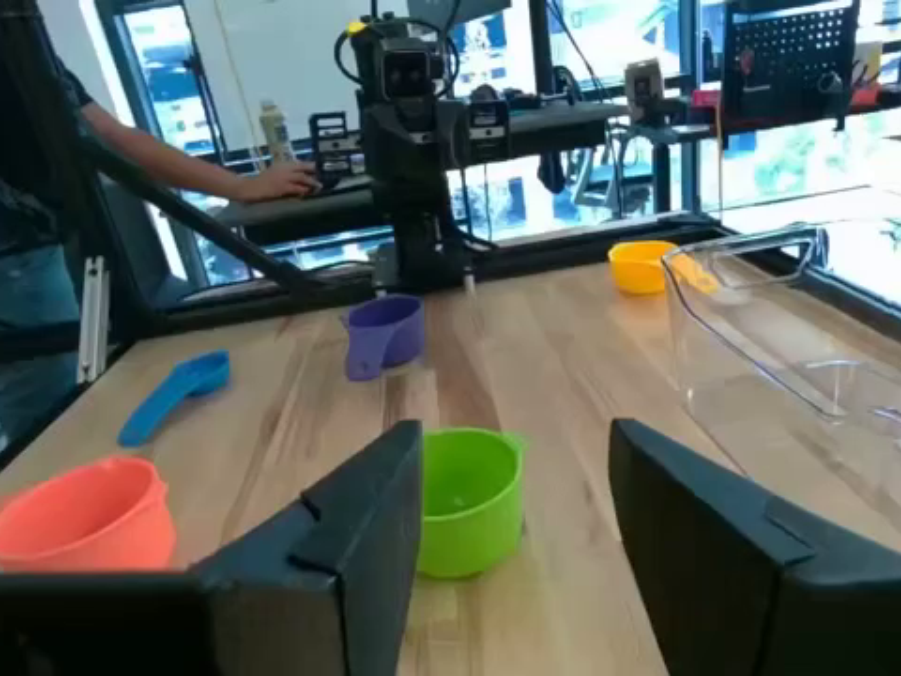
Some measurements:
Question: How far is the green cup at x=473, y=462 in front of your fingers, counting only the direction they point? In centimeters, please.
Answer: 21.1

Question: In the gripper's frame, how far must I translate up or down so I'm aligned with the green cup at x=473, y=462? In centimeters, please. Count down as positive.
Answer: 13.6

